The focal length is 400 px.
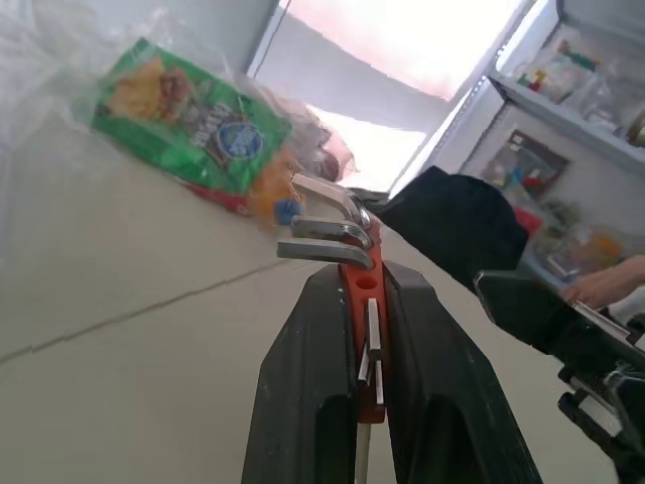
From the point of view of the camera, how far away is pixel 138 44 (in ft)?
1.55

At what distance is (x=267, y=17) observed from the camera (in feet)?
3.18

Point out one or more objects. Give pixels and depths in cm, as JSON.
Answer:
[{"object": "holder", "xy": [364, 303], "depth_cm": 7.9}]

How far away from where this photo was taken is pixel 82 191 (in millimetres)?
325

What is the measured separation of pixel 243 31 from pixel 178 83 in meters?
0.58

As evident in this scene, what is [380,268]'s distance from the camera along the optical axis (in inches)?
3.37

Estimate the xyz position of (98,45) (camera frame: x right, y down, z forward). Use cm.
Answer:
(-24.2, -21.3, 42.2)

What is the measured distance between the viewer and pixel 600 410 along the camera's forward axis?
174mm

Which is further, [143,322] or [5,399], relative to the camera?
[143,322]

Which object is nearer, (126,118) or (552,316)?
(552,316)

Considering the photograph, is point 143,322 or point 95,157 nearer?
point 143,322

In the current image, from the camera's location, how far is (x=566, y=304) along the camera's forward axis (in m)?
0.20

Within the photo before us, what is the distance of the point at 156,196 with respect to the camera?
381 millimetres

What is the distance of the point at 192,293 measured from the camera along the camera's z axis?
29.6 cm

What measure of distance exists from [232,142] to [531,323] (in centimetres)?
36.6

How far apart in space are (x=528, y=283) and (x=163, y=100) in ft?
1.38

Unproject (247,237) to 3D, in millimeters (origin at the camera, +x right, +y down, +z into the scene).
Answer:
(-77, -5, 408)

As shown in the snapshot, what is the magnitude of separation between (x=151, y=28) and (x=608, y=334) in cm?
54.0
